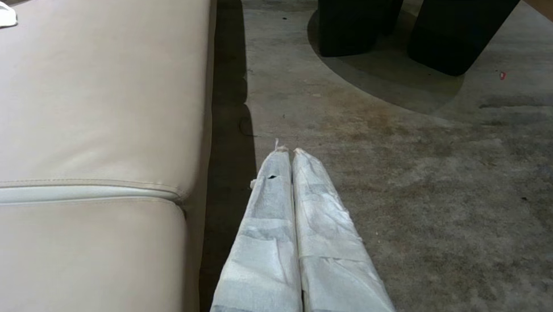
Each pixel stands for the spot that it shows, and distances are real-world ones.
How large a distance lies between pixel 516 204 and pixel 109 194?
104.9 cm

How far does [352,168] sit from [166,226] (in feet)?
2.55

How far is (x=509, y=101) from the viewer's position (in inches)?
54.35

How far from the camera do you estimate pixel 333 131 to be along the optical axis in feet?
3.90

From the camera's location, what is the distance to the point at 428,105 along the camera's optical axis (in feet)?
4.35

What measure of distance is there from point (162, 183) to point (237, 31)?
4.359ft

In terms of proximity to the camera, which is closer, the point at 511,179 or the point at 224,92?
the point at 511,179

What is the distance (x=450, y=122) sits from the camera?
4.136 ft

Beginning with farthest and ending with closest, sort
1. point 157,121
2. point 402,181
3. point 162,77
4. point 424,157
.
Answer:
point 424,157 > point 402,181 > point 162,77 > point 157,121

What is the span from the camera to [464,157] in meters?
1.15

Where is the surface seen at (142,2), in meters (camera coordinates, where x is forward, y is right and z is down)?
(0.720, -0.262, -0.298)

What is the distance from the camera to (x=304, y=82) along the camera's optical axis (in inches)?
53.96

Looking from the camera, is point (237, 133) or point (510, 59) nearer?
point (237, 133)

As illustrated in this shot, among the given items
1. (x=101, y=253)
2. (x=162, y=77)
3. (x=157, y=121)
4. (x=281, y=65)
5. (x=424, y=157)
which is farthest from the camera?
(x=281, y=65)

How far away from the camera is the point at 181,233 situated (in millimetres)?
373

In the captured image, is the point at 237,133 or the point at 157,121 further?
the point at 237,133

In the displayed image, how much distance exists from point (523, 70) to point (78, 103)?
1.66 metres

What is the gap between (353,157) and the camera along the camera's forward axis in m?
1.10

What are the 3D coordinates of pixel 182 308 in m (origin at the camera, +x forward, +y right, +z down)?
(0.320, -0.085, 0.137)

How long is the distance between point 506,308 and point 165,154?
80.6 centimetres

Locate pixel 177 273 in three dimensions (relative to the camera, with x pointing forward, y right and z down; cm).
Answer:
(34.0, -9.5, 11.2)

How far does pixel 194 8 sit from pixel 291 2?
1215mm

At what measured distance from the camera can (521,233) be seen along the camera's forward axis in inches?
37.64
